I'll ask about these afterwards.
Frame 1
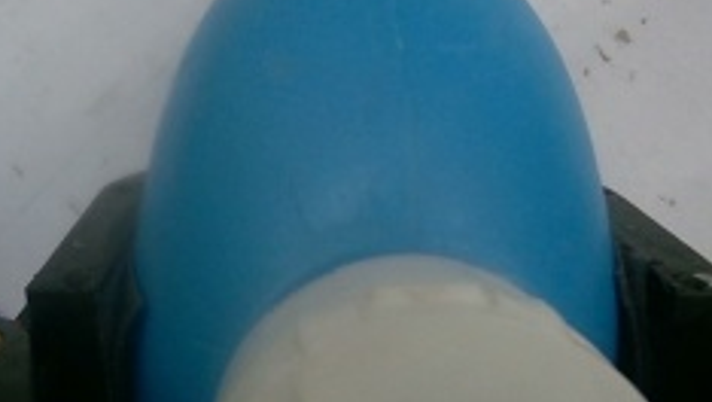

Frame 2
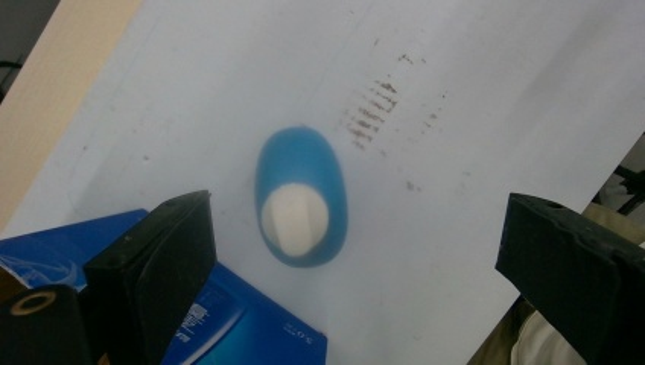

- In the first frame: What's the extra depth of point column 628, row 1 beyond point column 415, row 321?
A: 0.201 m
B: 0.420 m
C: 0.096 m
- A
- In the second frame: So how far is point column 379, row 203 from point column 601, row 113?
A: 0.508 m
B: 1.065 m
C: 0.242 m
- C
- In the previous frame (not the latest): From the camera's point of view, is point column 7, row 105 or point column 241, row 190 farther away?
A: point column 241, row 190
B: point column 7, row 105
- B
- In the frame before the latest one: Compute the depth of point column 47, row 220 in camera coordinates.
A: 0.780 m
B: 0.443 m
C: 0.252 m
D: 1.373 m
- C
